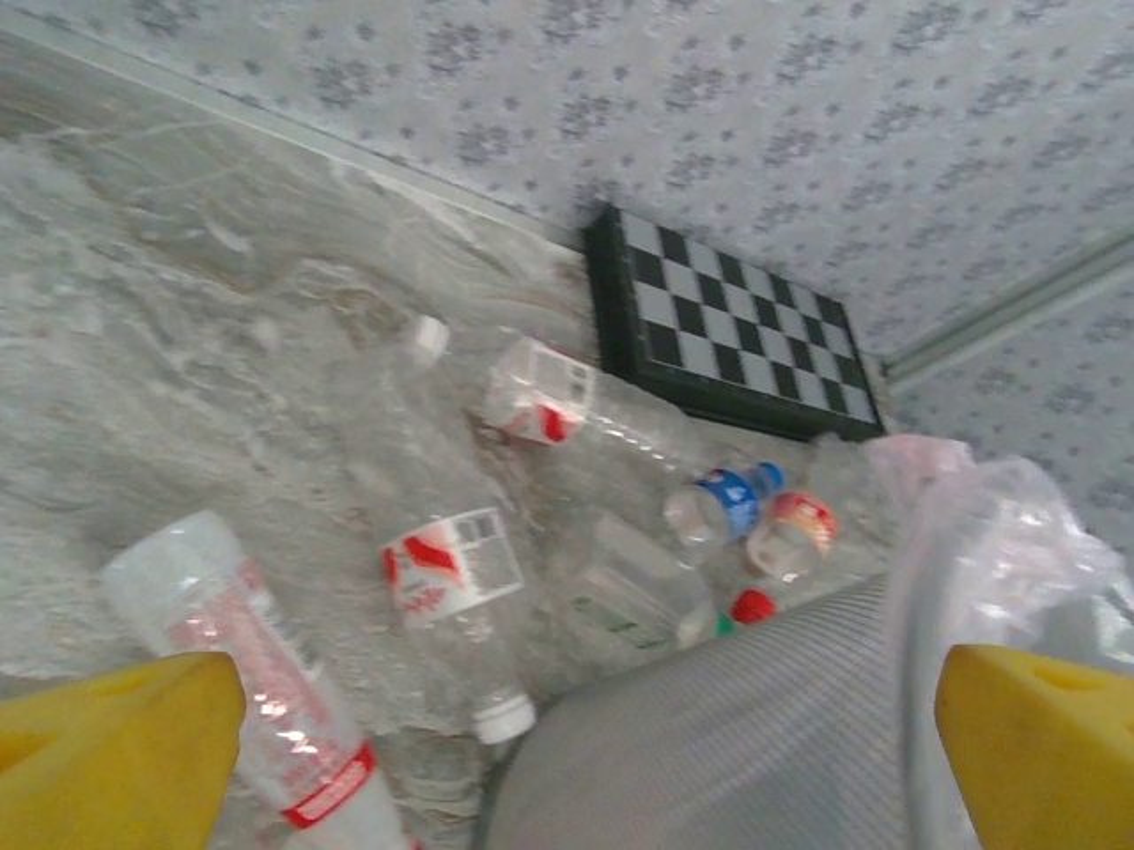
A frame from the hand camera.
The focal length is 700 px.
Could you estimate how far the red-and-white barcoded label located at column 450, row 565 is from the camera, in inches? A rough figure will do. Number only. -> 14
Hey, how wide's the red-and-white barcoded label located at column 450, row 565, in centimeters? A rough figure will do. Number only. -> 5
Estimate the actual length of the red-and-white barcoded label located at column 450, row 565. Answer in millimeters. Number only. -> 67
